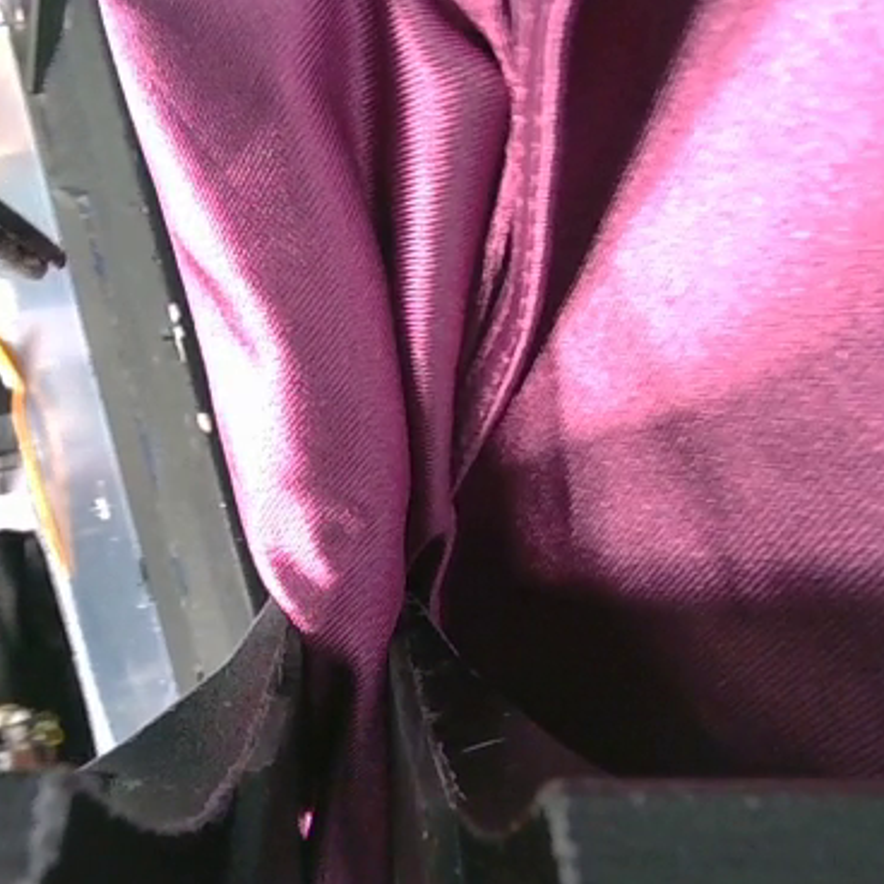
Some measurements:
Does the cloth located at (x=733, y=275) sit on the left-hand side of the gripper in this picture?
No

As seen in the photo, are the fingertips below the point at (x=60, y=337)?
Yes

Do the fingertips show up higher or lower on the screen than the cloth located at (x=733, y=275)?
Lower

